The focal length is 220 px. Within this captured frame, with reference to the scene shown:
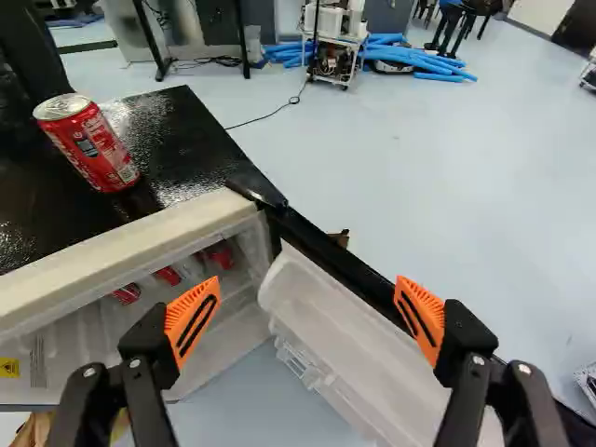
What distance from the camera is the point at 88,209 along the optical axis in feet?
0.909

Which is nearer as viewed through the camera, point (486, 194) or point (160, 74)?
point (486, 194)

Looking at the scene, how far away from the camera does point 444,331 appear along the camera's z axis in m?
0.119

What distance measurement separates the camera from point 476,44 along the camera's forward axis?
3805 millimetres

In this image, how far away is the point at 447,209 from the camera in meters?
1.473

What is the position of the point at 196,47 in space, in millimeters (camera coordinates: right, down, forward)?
(-1251, -2122, 2492)

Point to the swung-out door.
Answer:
(363, 350)

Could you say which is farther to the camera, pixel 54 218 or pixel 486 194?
pixel 486 194

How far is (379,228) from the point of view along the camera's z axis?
4.411 ft

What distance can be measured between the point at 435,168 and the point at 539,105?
2131mm

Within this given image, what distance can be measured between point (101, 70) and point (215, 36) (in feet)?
4.369

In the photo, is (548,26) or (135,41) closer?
(135,41)

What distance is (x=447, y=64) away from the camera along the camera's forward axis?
8.805 feet

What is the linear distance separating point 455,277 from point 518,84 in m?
3.433

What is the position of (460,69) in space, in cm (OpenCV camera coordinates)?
(194.2, -207.9, 275.3)

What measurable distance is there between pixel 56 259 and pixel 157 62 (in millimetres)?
3094

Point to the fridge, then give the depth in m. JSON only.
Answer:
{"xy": [127, 245], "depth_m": 0.247}

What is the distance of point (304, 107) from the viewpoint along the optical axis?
7.070ft

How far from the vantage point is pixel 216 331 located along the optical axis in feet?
2.537
